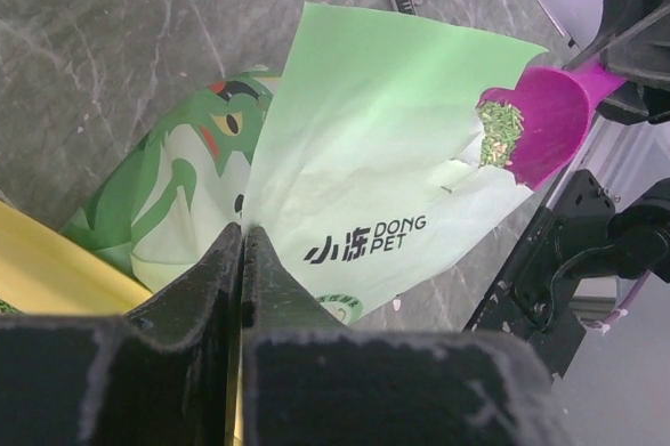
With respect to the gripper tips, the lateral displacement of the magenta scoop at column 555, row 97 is 0.17 m right.
